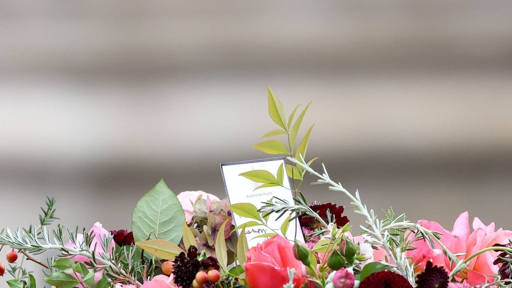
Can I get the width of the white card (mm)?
83

